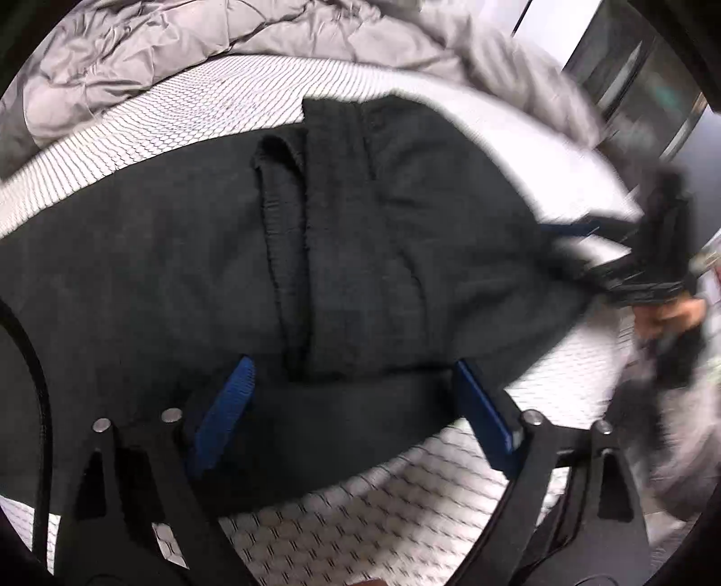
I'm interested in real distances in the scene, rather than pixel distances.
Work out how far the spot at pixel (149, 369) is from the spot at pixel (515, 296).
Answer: About 21.2 cm apart.
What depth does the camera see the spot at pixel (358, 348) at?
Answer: Close to 12.3 cm.
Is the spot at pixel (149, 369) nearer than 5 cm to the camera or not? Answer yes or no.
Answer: No
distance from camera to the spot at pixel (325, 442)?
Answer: Somewhere near 10.4 cm.
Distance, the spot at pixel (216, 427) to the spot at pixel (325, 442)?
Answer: Around 4.8 cm, point to point.
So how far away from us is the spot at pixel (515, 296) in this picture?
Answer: It's about 15.3 cm away.
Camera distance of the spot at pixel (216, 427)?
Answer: Around 7.6 cm.
